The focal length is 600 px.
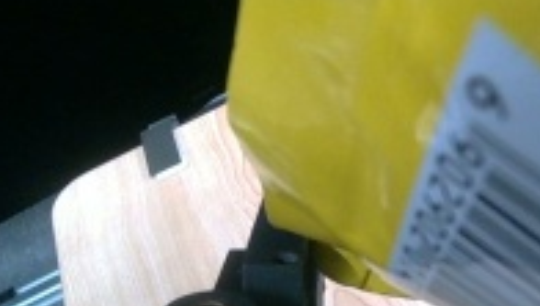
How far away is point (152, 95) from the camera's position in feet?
3.88

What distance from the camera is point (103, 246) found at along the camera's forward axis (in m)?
0.35

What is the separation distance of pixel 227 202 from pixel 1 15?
0.83 m

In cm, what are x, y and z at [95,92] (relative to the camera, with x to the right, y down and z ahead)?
(-31.3, -10.9, 115.1)

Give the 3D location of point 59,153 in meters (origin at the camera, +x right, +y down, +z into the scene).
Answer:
(-0.403, 0.002, 1.228)

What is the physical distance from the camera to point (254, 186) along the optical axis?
1.113 feet

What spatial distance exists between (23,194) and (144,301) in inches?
41.62

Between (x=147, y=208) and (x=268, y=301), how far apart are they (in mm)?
283

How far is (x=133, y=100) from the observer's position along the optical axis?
3.874 feet

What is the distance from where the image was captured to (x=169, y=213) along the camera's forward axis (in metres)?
0.35

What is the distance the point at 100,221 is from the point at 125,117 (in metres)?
0.86

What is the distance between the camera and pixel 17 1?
3.311ft

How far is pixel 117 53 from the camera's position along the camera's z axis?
1.11 m

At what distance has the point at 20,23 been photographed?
1036mm

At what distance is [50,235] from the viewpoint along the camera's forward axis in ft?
4.52

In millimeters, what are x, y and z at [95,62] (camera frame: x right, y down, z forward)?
(-301, -158, 1110)
